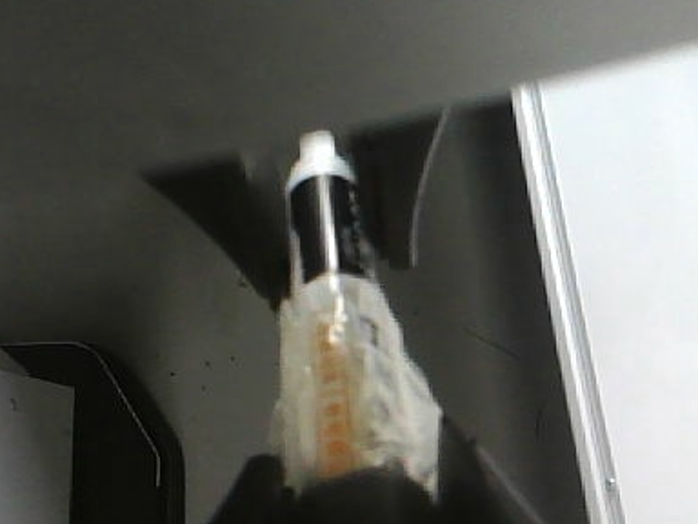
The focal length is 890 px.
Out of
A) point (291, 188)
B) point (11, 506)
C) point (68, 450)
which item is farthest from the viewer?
point (68, 450)

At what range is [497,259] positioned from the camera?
1114 millimetres

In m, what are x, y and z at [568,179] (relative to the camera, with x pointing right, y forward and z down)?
(0.107, 0.433, -0.040)

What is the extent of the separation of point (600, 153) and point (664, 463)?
144 mm

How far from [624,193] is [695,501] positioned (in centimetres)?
13.7

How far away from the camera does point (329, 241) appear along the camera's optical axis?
0.476ft

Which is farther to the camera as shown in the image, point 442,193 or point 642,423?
point 442,193

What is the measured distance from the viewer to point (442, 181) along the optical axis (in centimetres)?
115.4

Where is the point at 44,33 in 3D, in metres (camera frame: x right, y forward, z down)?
(-0.017, 0.049, -0.012)

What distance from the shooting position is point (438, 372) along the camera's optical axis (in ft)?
3.48

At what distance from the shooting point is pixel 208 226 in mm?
142

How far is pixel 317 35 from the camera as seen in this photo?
0.05 meters

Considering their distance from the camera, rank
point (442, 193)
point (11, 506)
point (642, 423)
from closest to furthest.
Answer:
1. point (642, 423)
2. point (11, 506)
3. point (442, 193)

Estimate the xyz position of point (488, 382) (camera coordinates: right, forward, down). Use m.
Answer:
(0.166, 1.058, 0.145)

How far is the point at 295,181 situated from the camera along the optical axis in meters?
0.16

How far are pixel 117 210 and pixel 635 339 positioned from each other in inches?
32.67

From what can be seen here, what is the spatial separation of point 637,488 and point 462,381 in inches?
26.86

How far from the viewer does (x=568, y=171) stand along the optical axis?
434 mm

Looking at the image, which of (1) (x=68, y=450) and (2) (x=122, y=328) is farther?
(2) (x=122, y=328)

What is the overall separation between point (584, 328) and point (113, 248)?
2.551 ft

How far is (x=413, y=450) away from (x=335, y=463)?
0.01 metres

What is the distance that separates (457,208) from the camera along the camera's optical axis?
3.751 feet
